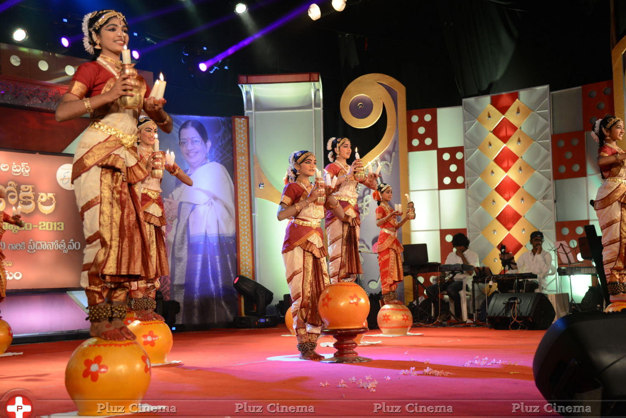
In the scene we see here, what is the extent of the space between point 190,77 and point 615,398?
30.3ft

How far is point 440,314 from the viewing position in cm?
992

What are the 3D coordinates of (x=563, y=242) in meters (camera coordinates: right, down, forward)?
(3.83, 0.51, 9.29)

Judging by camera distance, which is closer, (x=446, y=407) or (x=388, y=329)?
(x=446, y=407)

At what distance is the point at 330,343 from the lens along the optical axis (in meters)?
6.23

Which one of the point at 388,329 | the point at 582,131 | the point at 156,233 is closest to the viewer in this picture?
the point at 156,233

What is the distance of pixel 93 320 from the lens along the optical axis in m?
2.79

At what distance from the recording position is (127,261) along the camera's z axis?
2781mm

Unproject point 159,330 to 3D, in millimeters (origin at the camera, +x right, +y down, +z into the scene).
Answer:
(-1212, 959, 4793)

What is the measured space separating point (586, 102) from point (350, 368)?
7152 millimetres

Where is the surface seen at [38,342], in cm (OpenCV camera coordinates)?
(-376, 183, 829)

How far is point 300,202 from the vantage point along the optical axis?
15.3 feet

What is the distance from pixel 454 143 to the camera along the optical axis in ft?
35.2

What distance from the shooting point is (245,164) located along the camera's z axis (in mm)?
10382

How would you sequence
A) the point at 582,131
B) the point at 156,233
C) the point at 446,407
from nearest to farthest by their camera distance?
the point at 446,407 < the point at 156,233 < the point at 582,131

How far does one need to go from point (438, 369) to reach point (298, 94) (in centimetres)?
727

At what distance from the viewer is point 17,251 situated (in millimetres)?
8164

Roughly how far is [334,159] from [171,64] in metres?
4.61

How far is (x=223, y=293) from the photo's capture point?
33.0 ft

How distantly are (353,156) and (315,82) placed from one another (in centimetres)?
155

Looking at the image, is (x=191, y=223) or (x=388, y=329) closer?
(x=388, y=329)

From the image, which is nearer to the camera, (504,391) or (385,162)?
(504,391)

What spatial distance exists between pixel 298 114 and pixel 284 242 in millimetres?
6010
